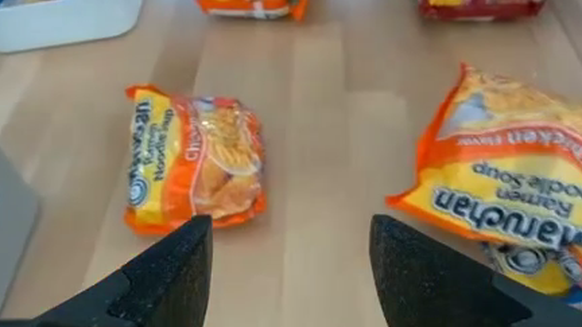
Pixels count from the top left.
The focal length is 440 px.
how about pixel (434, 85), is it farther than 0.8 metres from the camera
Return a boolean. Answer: False
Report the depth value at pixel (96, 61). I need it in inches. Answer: 17.5 inches.
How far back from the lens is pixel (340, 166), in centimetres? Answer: 33.2 centimetres.
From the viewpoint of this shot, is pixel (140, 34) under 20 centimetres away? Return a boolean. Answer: False
